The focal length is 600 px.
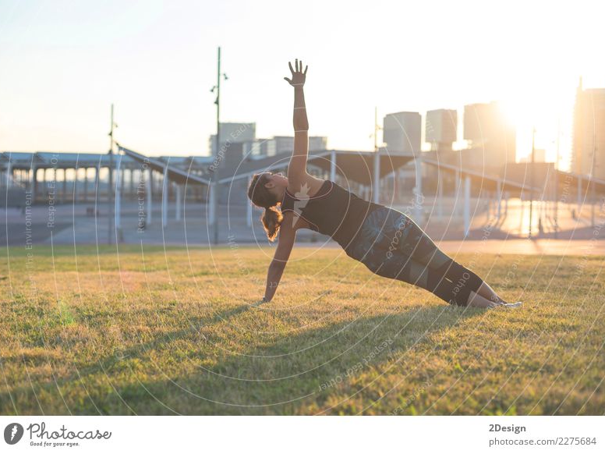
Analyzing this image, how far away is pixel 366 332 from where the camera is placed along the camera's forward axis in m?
5.61

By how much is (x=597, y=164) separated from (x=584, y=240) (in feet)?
70.9

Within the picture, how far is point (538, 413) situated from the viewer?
12.8 feet

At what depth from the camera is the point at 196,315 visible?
6.67 metres

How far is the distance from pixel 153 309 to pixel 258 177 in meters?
2.10

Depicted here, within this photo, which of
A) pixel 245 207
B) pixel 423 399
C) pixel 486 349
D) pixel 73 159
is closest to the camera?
pixel 423 399

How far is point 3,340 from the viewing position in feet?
17.9

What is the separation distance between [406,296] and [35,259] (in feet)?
39.5

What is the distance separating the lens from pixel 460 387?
13.3ft

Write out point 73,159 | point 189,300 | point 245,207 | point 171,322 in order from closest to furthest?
1. point 171,322
2. point 189,300
3. point 73,159
4. point 245,207

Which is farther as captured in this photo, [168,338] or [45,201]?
[45,201]

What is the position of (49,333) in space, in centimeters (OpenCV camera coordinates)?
(-240, 101, 573)

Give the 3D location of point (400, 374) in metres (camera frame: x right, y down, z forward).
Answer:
(0.69, 1.04, 4.26)

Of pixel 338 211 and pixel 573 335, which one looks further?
pixel 338 211

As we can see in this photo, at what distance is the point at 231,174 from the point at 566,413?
41.7m

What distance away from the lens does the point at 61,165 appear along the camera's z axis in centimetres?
6939

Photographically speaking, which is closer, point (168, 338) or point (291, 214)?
point (168, 338)

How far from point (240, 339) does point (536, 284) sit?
570 centimetres

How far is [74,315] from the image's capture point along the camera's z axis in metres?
6.71

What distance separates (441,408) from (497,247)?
2050 centimetres

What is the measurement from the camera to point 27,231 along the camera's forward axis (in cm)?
3160

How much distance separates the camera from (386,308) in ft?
23.2

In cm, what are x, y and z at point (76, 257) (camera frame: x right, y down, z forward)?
(-626, 85, 1676)
